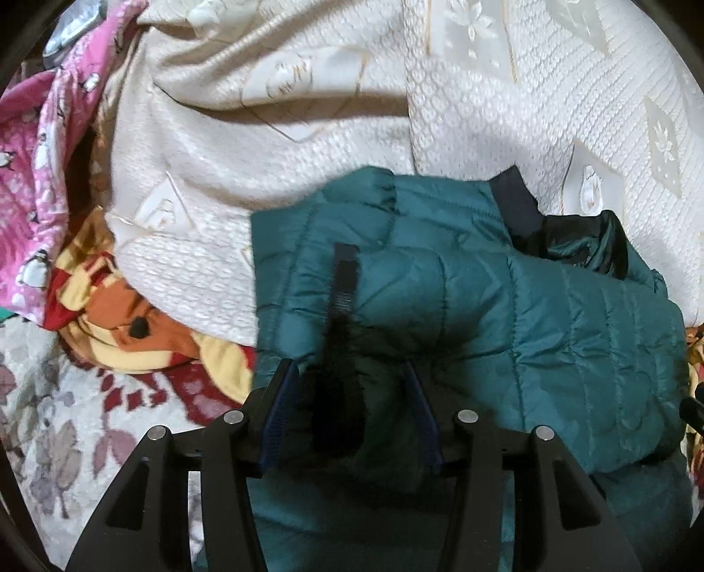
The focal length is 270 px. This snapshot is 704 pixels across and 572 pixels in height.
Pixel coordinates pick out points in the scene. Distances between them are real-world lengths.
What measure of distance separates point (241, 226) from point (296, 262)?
10.3cm

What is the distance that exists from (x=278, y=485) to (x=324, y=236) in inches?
5.68

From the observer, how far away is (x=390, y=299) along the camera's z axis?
0.406 ft

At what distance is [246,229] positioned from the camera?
22.3cm

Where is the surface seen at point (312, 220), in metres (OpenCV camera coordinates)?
(-0.025, -0.047, 0.164)

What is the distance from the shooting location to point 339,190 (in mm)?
178

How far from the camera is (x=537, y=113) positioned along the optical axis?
0.147 m

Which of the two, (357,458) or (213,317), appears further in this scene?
(213,317)

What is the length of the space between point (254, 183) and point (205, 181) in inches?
2.18

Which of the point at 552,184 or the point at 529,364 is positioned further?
the point at 552,184

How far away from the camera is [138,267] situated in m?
0.191

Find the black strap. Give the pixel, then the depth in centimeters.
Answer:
(343, 281), 12.6 centimeters

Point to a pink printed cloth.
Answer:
[31, 185]

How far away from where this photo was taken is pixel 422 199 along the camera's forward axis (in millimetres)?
176

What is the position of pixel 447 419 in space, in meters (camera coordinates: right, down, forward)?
(0.030, 0.039, 0.075)

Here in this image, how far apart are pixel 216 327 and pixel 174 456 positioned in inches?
5.52

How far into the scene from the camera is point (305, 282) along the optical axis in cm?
15.3

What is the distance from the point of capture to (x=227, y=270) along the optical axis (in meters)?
0.209
